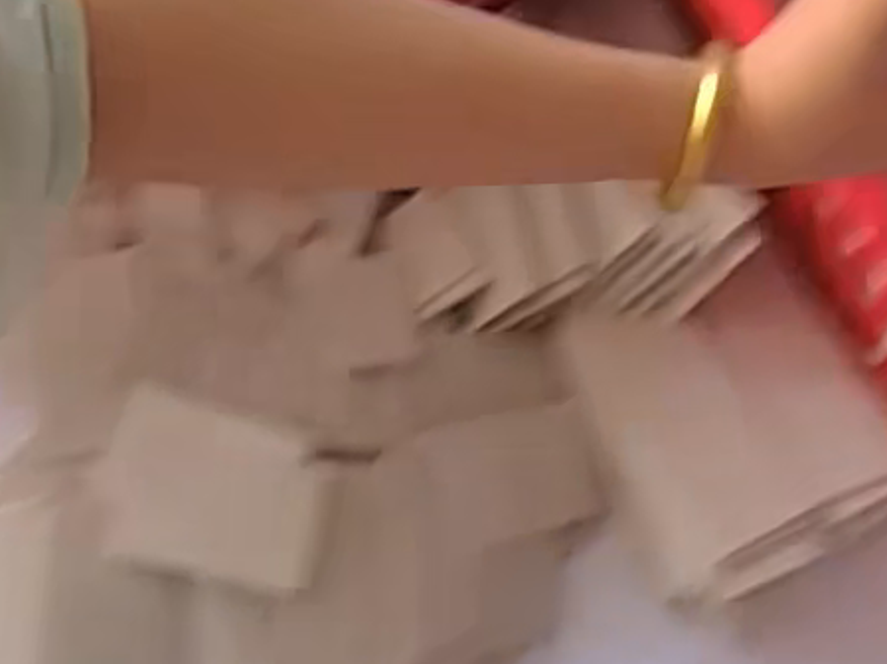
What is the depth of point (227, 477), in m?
0.535
